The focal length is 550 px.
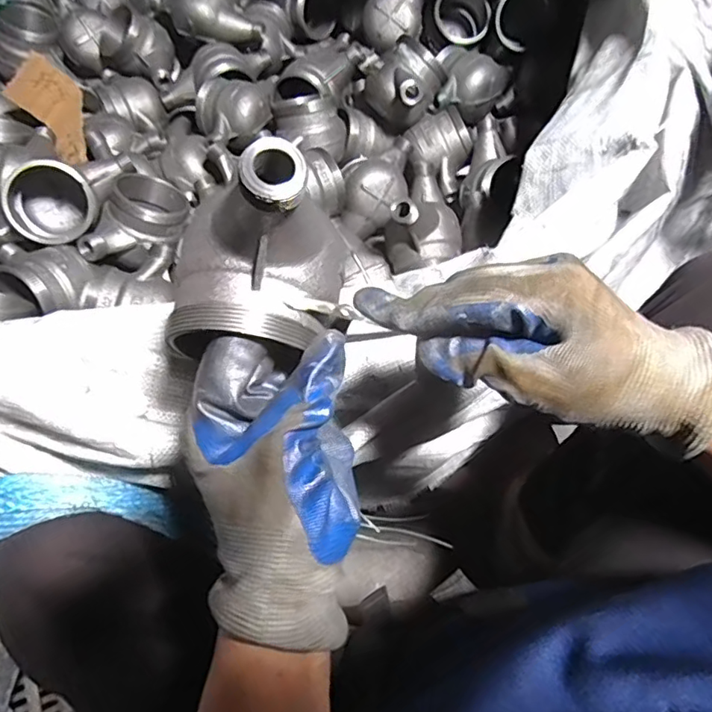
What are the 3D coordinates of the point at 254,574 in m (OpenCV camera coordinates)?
(-0.042, 0.091, 0.230)

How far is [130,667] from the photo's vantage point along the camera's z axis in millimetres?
334

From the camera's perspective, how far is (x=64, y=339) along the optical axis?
0.39m

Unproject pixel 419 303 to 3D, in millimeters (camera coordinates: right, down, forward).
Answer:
(29, -24, 249)

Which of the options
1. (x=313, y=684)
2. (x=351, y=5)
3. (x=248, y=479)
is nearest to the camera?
(x=248, y=479)

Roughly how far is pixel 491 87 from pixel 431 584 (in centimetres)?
67.3

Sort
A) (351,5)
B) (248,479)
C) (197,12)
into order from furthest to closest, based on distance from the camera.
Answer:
(351,5) > (197,12) > (248,479)

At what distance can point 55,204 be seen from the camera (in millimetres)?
590

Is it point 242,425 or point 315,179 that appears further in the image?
point 315,179

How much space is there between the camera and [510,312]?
0.23 meters

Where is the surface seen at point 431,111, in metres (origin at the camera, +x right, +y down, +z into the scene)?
(0.098, -0.318, 0.716)

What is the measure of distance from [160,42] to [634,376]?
0.79 meters

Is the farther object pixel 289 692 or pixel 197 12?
pixel 197 12

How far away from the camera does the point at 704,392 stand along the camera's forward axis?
23.5 centimetres

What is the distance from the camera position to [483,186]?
24.76 inches

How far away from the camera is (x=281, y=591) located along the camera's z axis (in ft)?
0.77

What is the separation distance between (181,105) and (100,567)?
630mm

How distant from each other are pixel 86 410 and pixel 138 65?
592 mm

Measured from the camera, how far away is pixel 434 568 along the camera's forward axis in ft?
2.52

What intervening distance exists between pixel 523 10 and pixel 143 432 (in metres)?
0.76

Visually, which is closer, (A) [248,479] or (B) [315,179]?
(A) [248,479]

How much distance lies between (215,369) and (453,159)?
53.9 cm

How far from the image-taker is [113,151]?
639 mm
